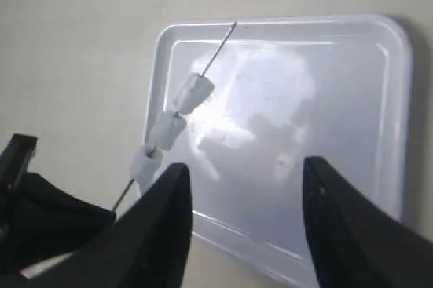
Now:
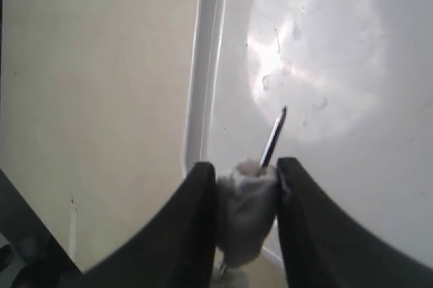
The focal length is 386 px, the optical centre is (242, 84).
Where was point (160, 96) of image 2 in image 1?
[120, 139]
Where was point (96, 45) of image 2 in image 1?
[69, 104]
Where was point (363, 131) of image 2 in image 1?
[239, 151]
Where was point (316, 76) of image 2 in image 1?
[217, 122]
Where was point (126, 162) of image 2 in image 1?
[88, 191]
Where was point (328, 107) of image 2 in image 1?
[223, 140]
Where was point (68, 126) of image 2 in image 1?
[36, 169]
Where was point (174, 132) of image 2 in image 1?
[128, 164]
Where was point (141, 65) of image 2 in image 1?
[106, 118]
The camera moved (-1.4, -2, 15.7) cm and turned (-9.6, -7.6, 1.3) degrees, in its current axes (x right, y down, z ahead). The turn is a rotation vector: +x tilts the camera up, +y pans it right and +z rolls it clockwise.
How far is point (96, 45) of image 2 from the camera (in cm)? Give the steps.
In image 1: (69, 104)
Lens distortion: small
Without the rotation = (69, 104) rotated by (9.6, 7.6, -1.3) degrees = (127, 43)
Parallax in x = 127 - 96 = 31 px
Pixels from centre = 127 - 242 = -115 px
Depth = (focal length * move right - pixels from centre * move ahead) / parallax = (386 * (-1.4) - (-115) * 15.7) / 31 = (-540.4 - (-1805.5)) / 31 = 1265.1 / 31 = 40.8 cm
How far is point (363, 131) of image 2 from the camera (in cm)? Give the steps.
In image 1: (239, 151)
Lens distortion: small
Without the rotation = (239, 151) rotated by (9.6, 7.6, -1.3) degrees = (291, 85)
Parallax in x = 291 - 363 = -72 px
Pixels from centre = 291 - 242 = 49 px
Depth = (focal length * move right - pixels from centre * move ahead) / parallax = (386 * (-1.4) - 49 * 15.7) / (-72) = (-540.4 - 769.3) / (-72) = -1309.7 / (-72) = 18.2 cm
